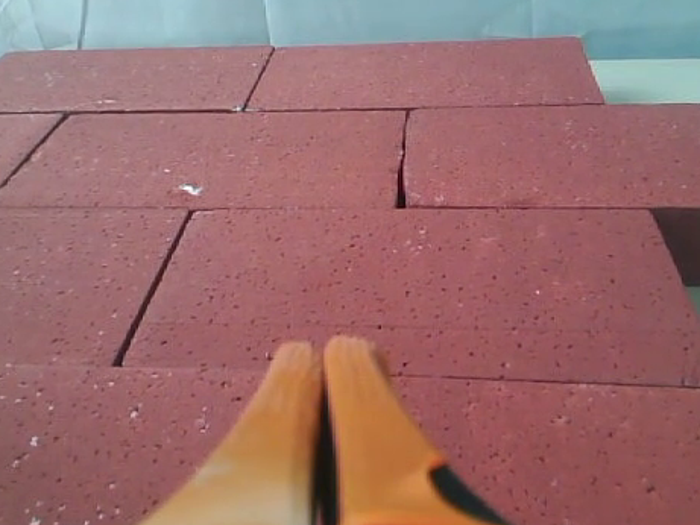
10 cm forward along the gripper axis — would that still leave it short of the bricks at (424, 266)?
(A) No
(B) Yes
B

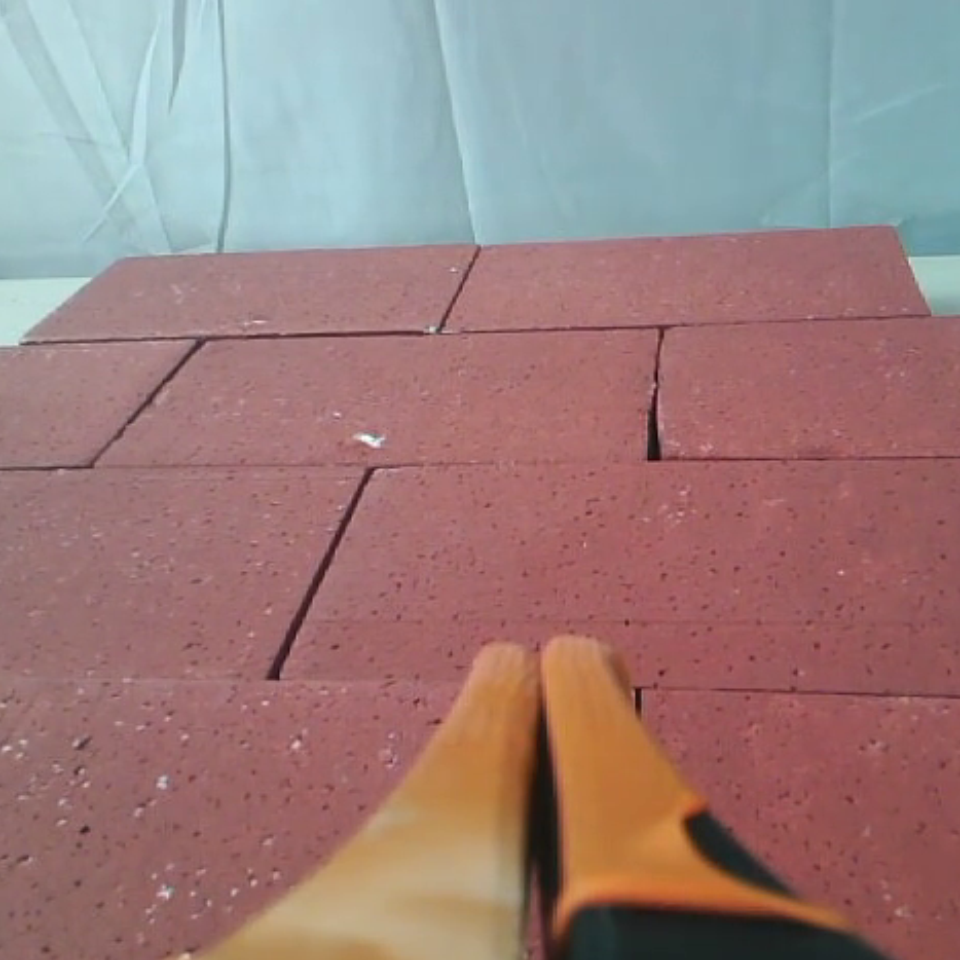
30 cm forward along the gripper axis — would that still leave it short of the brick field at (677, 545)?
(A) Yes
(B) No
B

